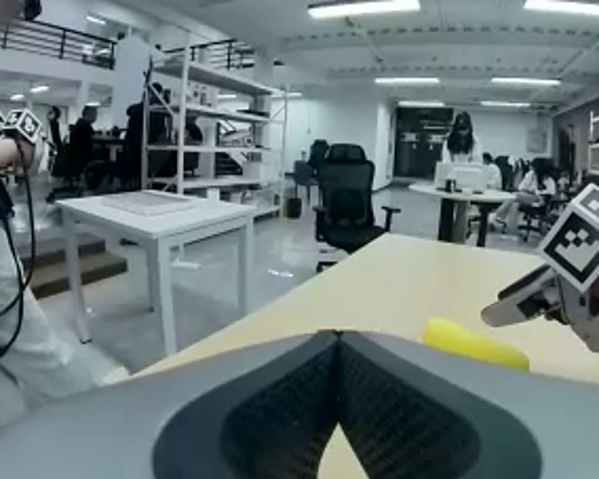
Which one is closer up, the spot at pixel 481,93 or the spot at pixel 66,163?
the spot at pixel 66,163
Which one is closer up, the spot at pixel 532,58 or the spot at pixel 336,218?
the spot at pixel 336,218
Which one is closer up, the spot at pixel 211,13 or the spot at pixel 439,74?
the spot at pixel 211,13
In this picture, how far from the camera is the spot at pixel 566,68?
11.2 ft
what's the real distance the spot at pixel 481,93 to the spot at pixel 211,13
13.6 ft
how far is it the spot at pixel 439,74 to the spot at pixel 566,68
6.8 ft
